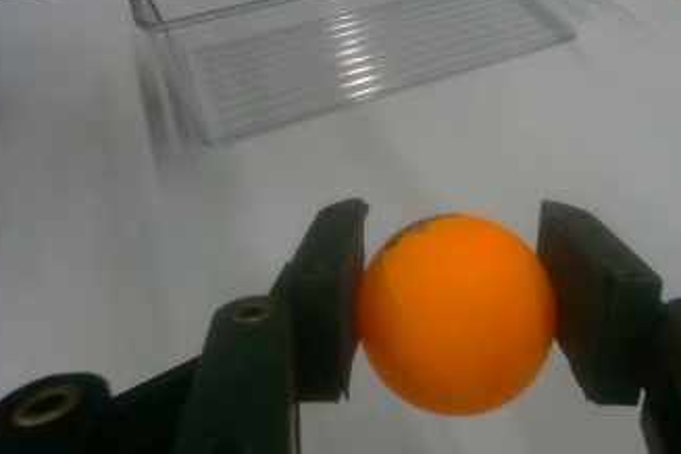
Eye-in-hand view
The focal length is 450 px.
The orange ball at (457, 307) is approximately 3.1 centimetres in width.
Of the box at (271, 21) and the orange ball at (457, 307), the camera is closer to the orange ball.
